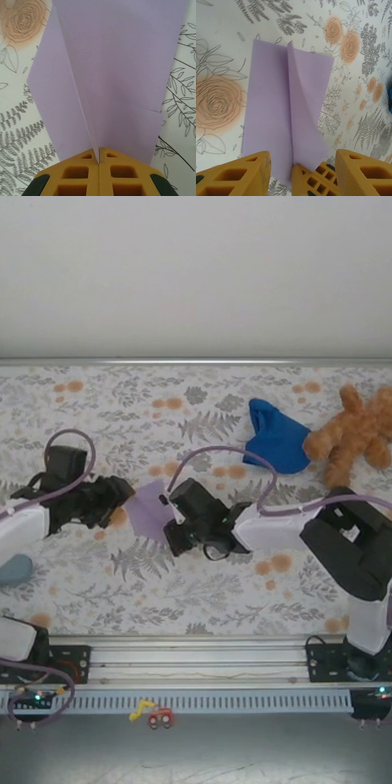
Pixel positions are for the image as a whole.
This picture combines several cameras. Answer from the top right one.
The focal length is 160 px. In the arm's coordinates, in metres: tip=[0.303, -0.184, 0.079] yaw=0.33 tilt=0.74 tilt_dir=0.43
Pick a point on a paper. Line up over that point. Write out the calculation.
Paper: at (273, 102)
Where the gripper would land: (249, 117)
Offset right in the picture: about 0.024 m
Offset up in the picture: about 0.008 m
Picture right, in the arm's axes = (cos(yaw), sin(yaw)) = (cos(0.33), sin(0.33)) = (0.946, 0.324)
Picture up, in the arm's axes = (-sin(yaw), cos(yaw)) = (-0.324, 0.946)
Move = offset right * picture right + offset up * picture up = 0.024 * (0.946, 0.324) + 0.008 * (-0.324, 0.946) = (0.020, 0.015) m
New position = tip + move = (0.303, -0.184) + (0.020, 0.015) = (0.323, -0.169) m
Length of the move = sqrt(0.020^2 + 0.015^2) = 0.025 m
Lined up before the move (within 0.02 m)? 0.025 >= 0.02, so no
